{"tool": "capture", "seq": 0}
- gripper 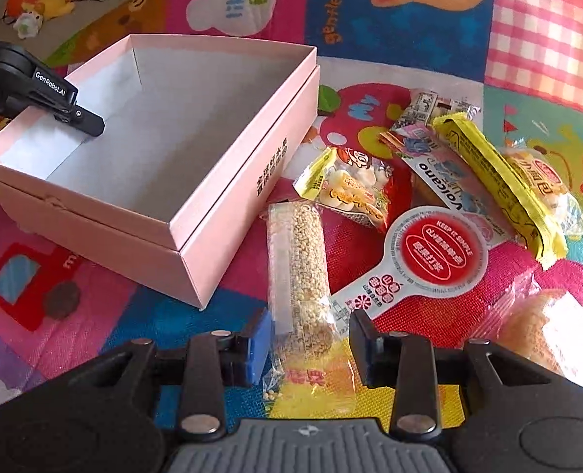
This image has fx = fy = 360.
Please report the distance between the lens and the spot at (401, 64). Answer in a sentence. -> The depth is 0.338 meters.
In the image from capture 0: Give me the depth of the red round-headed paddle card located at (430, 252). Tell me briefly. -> About 0.194 meters.
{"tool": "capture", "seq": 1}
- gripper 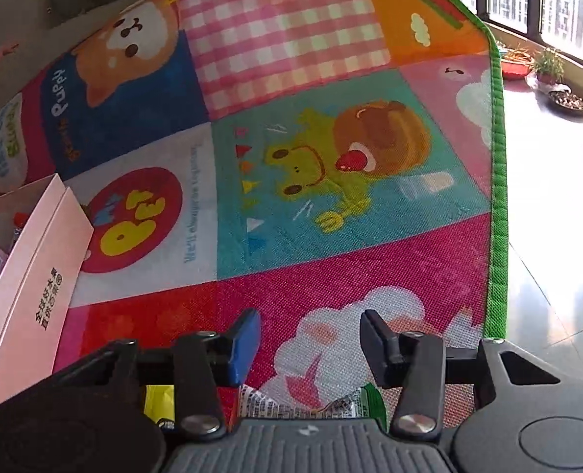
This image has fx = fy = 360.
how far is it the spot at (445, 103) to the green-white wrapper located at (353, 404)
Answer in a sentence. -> They're about 0.274 meters apart.
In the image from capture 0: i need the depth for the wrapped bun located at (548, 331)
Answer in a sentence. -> The wrapped bun located at (548, 331) sits about 0.137 meters away.
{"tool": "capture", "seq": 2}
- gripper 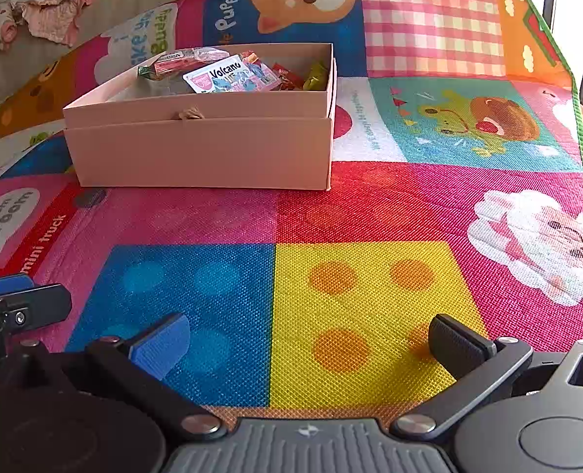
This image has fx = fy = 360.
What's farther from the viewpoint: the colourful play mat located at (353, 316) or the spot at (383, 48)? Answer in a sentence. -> My answer is the spot at (383, 48).
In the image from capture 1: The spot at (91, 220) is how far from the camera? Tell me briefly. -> Maybe 0.314 meters.
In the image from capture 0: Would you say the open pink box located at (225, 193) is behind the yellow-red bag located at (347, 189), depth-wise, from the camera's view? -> no
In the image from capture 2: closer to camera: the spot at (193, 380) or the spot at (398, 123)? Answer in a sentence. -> It looks like the spot at (193, 380) is nearer.
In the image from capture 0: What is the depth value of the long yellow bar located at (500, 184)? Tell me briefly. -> 0.203 meters, roughly.
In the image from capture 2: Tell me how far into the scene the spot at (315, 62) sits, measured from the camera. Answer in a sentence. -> That's 0.357 meters.
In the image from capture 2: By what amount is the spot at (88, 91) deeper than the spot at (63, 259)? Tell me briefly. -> 0.232 meters.
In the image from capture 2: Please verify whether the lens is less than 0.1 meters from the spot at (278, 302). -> no
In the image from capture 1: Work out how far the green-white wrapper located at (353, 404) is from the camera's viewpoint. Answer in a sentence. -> It's about 0.155 meters away.
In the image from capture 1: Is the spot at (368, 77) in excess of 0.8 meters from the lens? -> no
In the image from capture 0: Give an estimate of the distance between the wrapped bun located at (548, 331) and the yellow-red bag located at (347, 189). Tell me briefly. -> Best guess: 0.142 meters.
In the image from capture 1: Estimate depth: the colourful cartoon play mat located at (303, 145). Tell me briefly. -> About 0.311 meters.
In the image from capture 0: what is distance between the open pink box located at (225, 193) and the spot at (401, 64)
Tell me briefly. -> Roughly 0.267 meters in a straight line.
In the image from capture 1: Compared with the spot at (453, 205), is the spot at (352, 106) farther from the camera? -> yes
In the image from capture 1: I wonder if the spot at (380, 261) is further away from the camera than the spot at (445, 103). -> no
